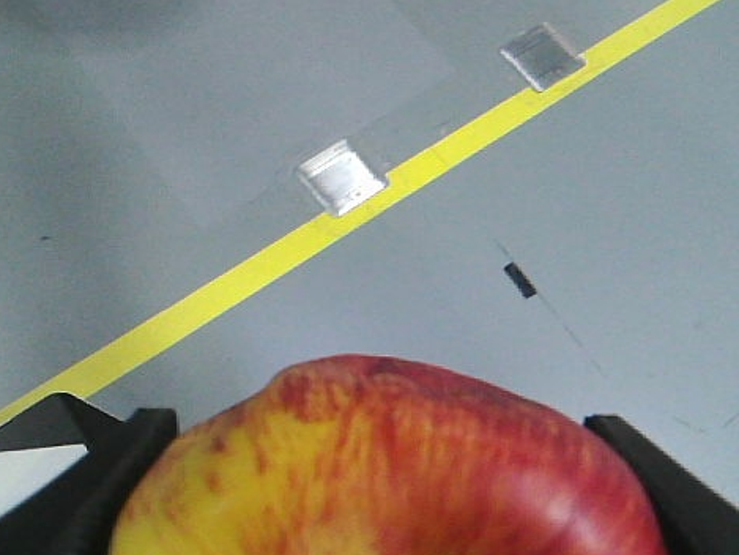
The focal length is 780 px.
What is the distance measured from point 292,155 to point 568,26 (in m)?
0.578

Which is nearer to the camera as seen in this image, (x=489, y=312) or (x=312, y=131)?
(x=489, y=312)

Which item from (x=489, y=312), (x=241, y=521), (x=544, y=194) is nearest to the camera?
(x=241, y=521)

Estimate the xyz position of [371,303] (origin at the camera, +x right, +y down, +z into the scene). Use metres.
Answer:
(0.002, 0.039, 1.193)

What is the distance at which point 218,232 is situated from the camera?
4.048 feet

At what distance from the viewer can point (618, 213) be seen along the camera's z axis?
4.180 feet

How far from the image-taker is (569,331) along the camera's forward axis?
3.890ft

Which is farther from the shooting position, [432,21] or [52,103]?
[432,21]

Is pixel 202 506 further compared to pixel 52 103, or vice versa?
pixel 52 103

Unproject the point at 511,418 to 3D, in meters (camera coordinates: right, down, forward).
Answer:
(0.017, 0.017, 0.095)

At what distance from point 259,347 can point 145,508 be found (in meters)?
1.076

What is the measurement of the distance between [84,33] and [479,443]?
4.814 ft

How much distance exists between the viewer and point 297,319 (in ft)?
3.868

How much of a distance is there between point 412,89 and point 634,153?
0.399 metres

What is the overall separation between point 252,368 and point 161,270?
215 mm

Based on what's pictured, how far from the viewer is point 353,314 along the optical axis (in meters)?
1.183

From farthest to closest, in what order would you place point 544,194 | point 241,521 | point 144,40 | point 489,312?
point 144,40
point 544,194
point 489,312
point 241,521

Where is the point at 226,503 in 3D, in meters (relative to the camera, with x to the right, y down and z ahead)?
(-0.016, 0.025, 0.087)

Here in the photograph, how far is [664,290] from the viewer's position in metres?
1.220

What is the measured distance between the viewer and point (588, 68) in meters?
1.395

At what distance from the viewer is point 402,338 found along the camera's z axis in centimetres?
116.9

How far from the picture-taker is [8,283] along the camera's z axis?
118.7 centimetres
